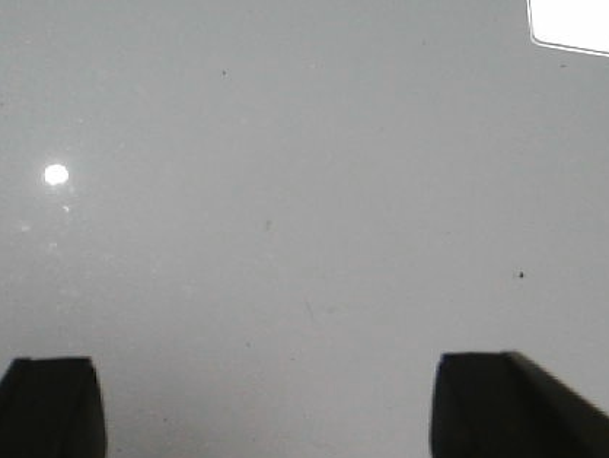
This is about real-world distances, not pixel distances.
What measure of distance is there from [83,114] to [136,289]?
0.123 m

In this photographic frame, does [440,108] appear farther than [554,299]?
Yes

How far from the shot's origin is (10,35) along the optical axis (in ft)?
1.491

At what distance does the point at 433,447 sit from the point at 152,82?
382mm

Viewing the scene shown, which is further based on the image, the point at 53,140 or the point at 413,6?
the point at 413,6

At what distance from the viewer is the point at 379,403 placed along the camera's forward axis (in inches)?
15.00

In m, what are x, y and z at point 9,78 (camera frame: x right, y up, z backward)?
(-0.185, 0.095, -0.439)

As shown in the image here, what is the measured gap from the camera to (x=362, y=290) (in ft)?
1.342

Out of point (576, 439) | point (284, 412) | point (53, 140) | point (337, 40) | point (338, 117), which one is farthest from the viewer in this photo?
point (337, 40)

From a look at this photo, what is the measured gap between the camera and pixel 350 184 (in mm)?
441

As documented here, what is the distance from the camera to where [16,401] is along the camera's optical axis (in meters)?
0.096

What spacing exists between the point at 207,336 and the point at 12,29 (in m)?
0.245

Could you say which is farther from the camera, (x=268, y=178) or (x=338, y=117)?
(x=338, y=117)

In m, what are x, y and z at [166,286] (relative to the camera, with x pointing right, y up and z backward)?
(-0.076, -0.032, -0.390)

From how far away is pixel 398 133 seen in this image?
1.526 ft

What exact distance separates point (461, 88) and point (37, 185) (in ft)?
0.927

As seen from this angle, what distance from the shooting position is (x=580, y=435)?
0.088 metres

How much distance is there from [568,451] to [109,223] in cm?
34.5

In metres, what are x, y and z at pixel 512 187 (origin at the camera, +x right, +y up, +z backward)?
(0.129, 0.026, -0.460)

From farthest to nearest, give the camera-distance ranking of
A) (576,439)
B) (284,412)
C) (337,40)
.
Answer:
(337,40), (284,412), (576,439)

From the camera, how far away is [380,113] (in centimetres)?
47.1

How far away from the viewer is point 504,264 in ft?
1.421

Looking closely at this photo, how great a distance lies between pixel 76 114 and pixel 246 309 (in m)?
0.164
